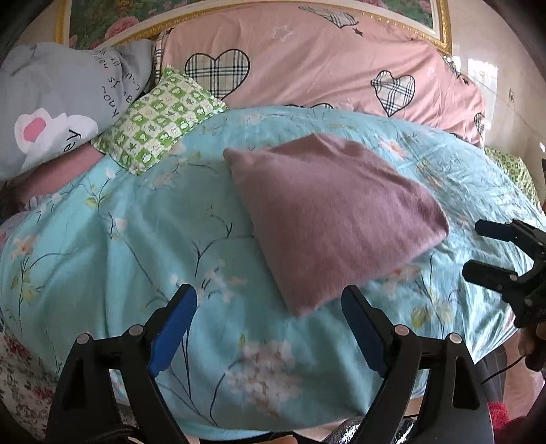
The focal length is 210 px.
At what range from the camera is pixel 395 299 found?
17.5 centimetres

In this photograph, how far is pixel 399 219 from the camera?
0.656 feet

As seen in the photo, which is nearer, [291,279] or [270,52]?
[291,279]

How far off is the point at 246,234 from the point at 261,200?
48 millimetres

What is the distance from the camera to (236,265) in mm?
215

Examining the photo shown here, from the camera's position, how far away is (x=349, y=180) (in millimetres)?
234

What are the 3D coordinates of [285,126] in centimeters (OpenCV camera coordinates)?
(4.2, -26.4, 49.3)

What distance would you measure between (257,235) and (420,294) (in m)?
0.189

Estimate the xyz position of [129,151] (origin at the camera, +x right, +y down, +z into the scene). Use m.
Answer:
(-0.335, -0.189, 0.400)

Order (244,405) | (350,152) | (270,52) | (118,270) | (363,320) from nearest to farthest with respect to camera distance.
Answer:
(363,320)
(244,405)
(118,270)
(350,152)
(270,52)

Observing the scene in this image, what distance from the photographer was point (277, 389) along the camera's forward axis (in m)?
0.142

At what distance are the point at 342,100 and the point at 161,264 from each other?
2.233 feet

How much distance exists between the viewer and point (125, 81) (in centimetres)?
35.3

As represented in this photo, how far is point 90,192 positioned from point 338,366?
49.5cm

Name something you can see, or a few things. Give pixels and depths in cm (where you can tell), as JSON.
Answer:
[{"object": "turquoise floral quilt", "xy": [119, 246], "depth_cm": 21.8}, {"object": "pink heart-patterned quilt", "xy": [324, 68], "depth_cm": 48.4}, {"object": "grey printed quilt", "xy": [58, 102]}, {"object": "green checked pillow", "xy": [160, 120], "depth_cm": 44.4}, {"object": "mauve knitted garment", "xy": [334, 212], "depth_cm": 19.2}]

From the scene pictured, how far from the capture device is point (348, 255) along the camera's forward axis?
171 mm

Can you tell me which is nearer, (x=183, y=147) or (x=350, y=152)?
(x=350, y=152)

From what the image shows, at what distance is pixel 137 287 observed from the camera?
18.3 centimetres
